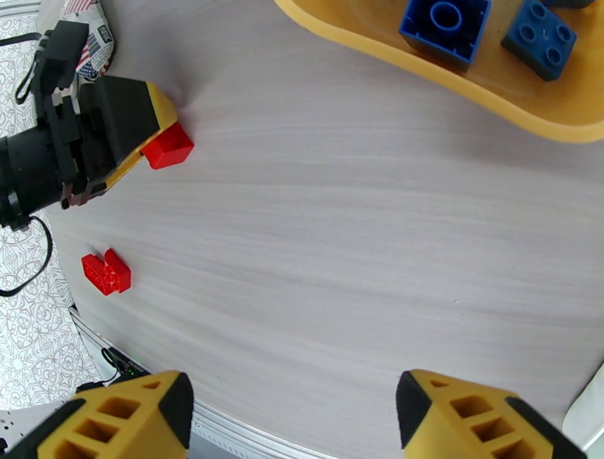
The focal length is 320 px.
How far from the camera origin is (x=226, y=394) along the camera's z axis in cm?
33.3

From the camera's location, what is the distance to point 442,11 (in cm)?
9.3

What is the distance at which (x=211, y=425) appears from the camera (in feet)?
1.302

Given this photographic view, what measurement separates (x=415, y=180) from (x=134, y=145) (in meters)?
0.161

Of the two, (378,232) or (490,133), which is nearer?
(490,133)

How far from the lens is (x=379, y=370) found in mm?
218

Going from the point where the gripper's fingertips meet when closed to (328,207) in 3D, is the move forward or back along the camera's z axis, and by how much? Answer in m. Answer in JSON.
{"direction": "forward", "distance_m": 0.103}

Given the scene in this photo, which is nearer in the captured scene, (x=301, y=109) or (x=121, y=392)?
(x=121, y=392)

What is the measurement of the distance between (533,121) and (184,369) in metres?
0.419

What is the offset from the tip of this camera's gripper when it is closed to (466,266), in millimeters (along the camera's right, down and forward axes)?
(93, -30, 74)

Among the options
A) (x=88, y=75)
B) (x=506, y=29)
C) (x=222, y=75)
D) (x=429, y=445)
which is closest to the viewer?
(x=429, y=445)

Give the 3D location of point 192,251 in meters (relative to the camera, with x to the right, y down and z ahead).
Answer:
(-0.094, 0.016, 0.266)

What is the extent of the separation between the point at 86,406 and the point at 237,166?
181 millimetres

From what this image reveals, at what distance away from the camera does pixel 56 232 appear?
0.459m

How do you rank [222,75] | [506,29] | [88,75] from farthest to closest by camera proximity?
[88,75]
[222,75]
[506,29]

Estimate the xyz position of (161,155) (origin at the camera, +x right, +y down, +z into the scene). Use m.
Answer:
(-0.096, -0.053, 0.200)

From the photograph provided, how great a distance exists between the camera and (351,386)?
23.6 centimetres

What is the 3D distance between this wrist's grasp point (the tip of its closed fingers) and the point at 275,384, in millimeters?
215

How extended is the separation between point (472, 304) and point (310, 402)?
17.9cm

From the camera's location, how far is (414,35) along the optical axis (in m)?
0.098

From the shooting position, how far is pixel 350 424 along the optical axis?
25.5cm

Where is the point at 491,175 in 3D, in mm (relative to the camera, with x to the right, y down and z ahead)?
(100, -30, 141)

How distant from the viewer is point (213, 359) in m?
0.316

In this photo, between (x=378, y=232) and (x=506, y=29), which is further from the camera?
(x=378, y=232)

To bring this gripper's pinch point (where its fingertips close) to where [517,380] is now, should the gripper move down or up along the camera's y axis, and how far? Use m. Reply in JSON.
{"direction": "down", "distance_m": 0.058}

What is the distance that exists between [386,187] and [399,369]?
0.437 ft

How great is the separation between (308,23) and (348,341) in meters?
0.202
